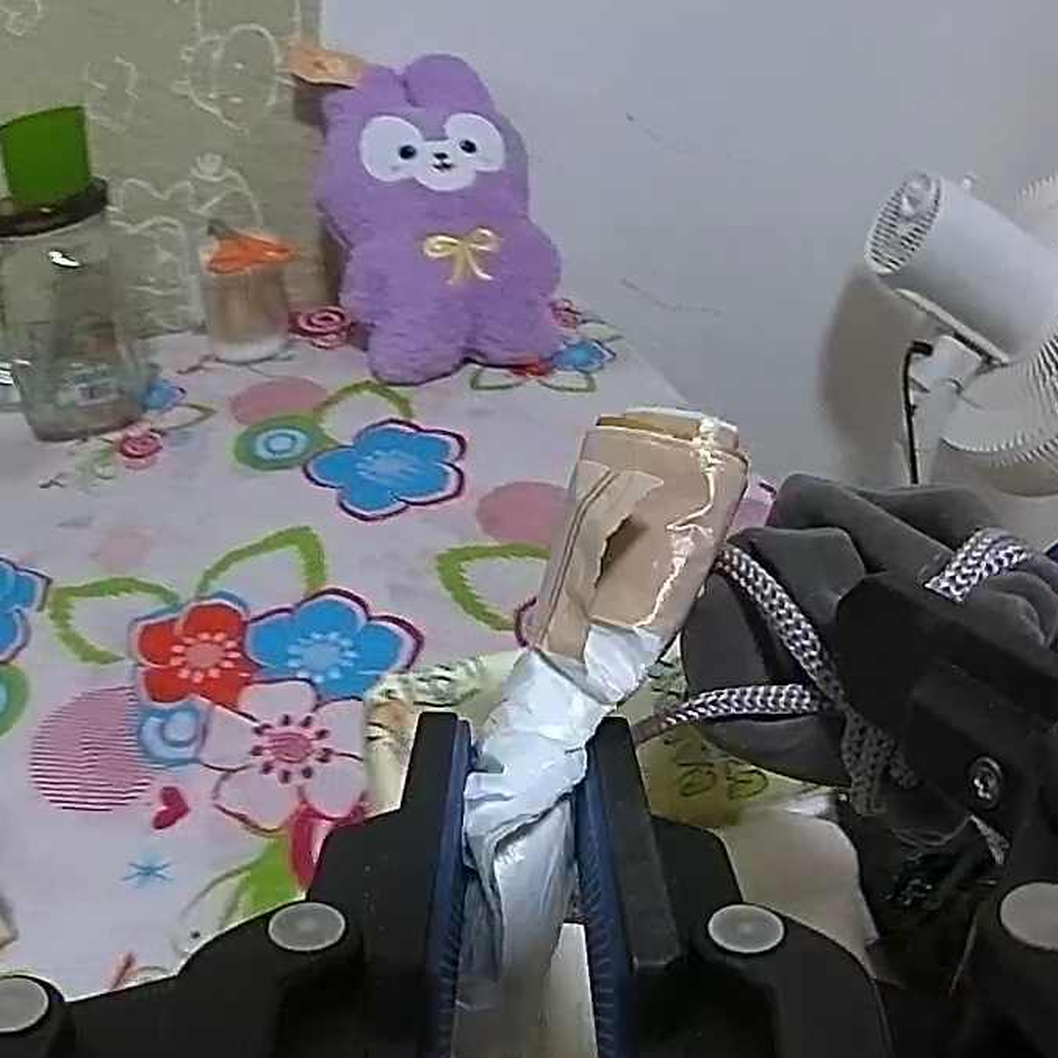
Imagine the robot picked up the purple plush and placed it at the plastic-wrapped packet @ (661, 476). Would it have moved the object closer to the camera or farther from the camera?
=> Closer.
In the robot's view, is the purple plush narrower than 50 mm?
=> No.
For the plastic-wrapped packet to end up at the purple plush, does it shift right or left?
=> Left.
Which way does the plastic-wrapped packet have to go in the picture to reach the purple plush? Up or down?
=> Up.
